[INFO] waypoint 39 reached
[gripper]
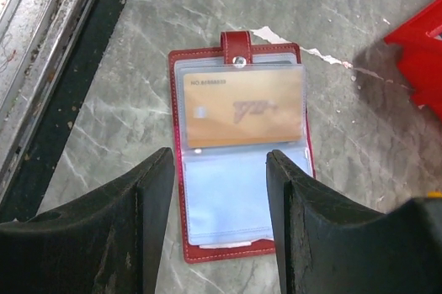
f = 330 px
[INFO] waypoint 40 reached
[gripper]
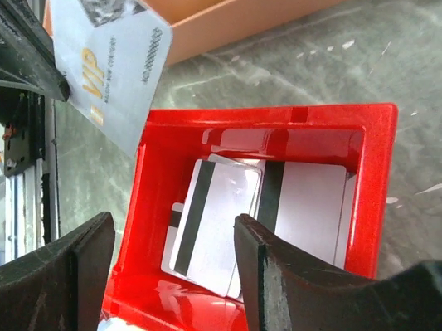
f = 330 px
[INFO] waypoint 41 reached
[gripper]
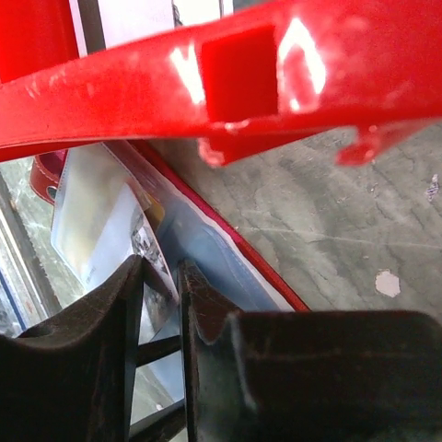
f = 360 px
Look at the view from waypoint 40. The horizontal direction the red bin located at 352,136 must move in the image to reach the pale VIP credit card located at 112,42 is left.
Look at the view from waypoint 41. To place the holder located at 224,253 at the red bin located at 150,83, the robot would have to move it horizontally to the left in the image.
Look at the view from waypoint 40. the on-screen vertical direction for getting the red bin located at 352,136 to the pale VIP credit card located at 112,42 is up
